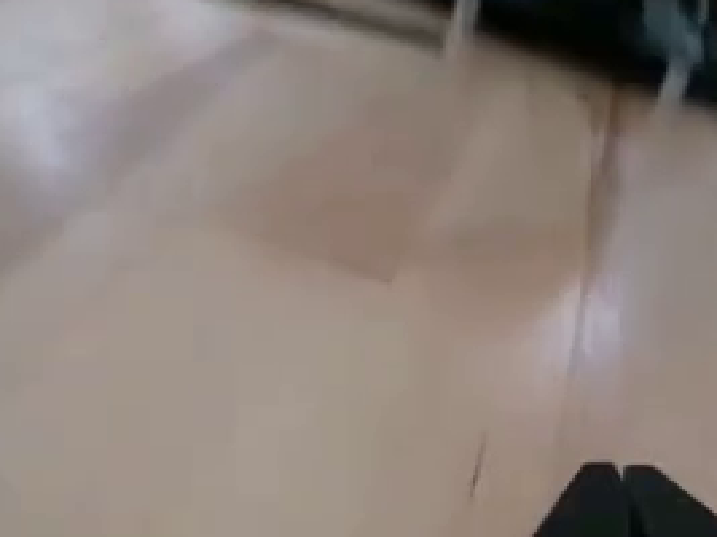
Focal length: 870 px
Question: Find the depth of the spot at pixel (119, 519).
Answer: roughly 5.3 in

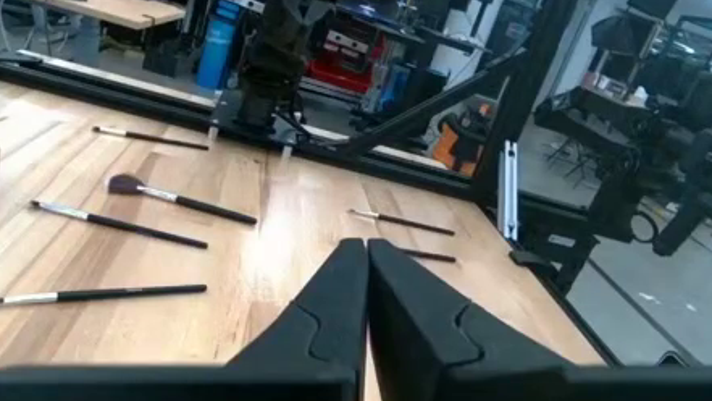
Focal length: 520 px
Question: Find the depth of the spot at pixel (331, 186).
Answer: roughly 27.0 in

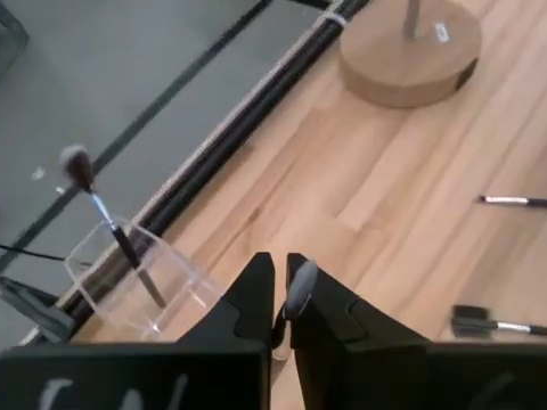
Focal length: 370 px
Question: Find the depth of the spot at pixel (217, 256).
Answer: roughly 13.6 in

